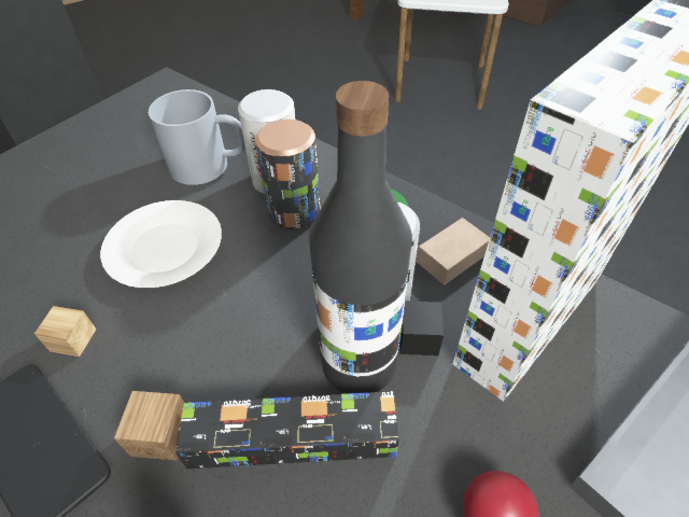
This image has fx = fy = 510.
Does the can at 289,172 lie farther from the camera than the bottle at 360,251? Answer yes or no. Yes.
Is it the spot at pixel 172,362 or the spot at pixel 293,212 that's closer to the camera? The spot at pixel 172,362 is closest.
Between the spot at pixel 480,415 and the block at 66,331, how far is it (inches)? Just about 16.1 inches.
